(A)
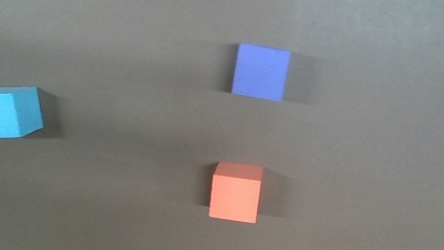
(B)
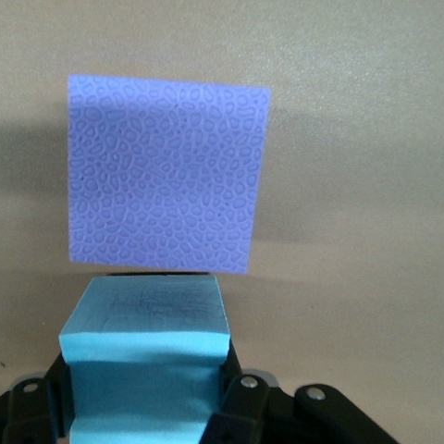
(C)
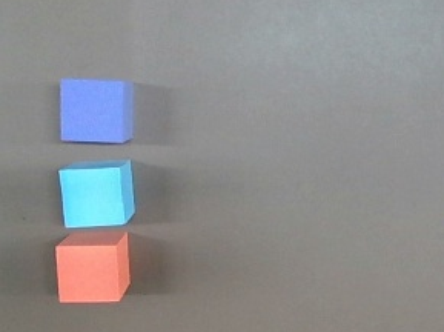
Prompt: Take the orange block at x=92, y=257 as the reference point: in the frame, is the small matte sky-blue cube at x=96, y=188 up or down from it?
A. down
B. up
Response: B

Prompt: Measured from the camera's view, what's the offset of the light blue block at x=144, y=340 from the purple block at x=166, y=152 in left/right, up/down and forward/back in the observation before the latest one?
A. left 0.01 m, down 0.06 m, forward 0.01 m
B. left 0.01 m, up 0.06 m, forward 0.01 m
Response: A

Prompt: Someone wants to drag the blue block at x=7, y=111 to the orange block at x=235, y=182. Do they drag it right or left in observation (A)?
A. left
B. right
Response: B

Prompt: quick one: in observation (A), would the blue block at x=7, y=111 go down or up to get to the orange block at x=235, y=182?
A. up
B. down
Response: B

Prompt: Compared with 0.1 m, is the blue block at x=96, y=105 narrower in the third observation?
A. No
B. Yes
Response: B

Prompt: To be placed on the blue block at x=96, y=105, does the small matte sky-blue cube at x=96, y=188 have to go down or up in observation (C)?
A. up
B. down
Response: A

